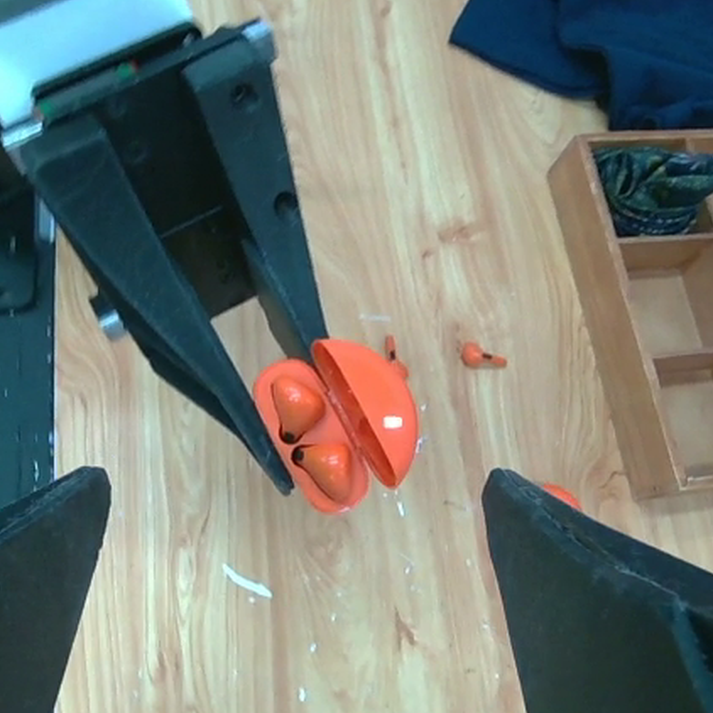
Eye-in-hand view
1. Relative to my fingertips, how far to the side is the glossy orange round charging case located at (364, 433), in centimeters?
Right 1.8 centimeters.
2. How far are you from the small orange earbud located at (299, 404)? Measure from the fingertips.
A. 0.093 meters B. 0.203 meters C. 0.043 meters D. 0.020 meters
C. 0.043 meters
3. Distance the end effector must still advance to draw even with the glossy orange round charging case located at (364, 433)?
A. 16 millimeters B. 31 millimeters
B. 31 millimeters
